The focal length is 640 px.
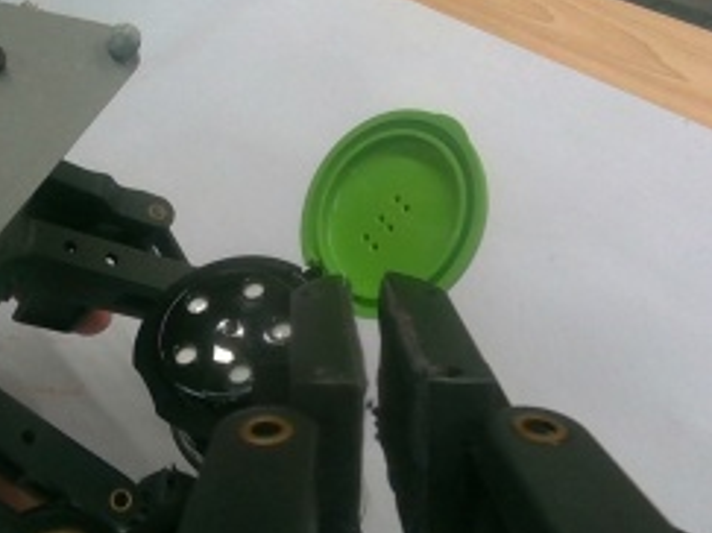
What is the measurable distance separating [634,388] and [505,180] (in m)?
0.10

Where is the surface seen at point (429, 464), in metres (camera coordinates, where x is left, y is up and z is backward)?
(-0.008, -0.023, -0.075)

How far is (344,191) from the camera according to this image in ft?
0.43

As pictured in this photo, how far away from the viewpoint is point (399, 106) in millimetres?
320

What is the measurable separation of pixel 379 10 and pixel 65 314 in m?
0.28

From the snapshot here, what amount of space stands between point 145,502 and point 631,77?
32.9 cm

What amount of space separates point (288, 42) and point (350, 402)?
32.2cm

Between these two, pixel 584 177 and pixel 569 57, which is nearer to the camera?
pixel 584 177

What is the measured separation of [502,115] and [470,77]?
32 mm

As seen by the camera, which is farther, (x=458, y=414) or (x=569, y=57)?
(x=569, y=57)

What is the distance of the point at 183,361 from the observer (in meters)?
0.10

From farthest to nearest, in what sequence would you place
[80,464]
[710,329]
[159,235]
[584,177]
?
[584,177], [710,329], [159,235], [80,464]

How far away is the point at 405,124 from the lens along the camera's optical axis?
12.5 cm

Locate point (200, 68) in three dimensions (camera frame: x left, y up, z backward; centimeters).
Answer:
(8.7, 11.0, -35.2)

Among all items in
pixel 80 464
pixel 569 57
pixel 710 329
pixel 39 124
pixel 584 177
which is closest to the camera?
pixel 39 124

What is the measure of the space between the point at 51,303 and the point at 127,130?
18.7cm

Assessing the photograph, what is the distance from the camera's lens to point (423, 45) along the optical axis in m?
0.35

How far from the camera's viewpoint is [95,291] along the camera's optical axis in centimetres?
15.4

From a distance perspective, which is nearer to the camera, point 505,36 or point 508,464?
point 508,464

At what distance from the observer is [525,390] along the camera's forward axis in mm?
224

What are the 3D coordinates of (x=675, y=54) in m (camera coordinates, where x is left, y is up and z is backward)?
(-0.172, 0.115, -0.363)

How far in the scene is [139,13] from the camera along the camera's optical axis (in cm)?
38.9

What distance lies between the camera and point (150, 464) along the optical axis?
0.21 m
